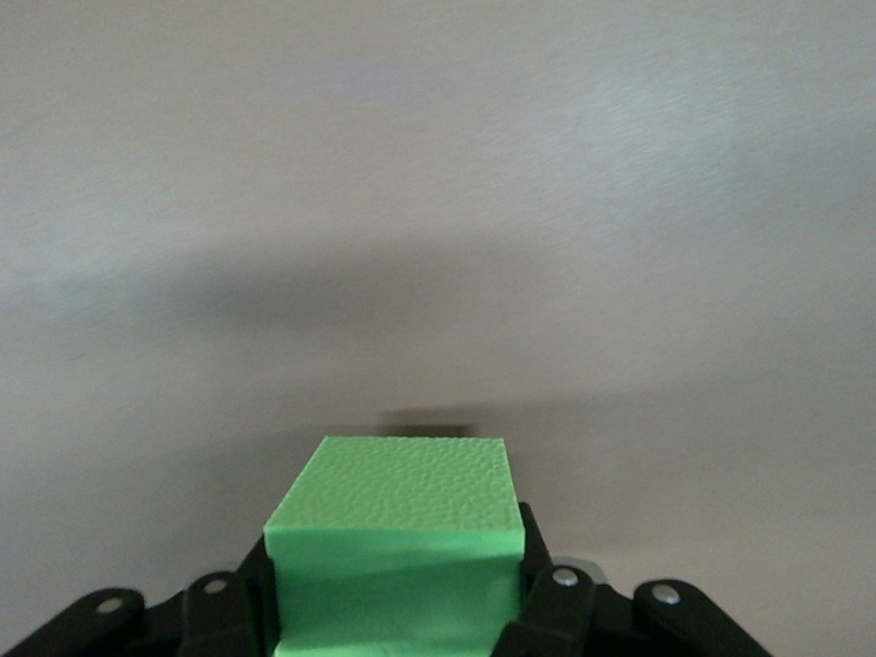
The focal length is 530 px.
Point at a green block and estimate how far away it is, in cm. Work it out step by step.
Position in the image: (393, 539)
Endpoints: (267, 546), (523, 546)
Size in pixels = 523 - 267 = 256 px
Real size: about 6.0 cm
Distance from the camera = focal length * real size / size in pixels = 530 * 6.0 / 256 = 12.4 cm
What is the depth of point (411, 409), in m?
0.202
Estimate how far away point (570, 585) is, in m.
0.110
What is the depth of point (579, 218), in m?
0.185
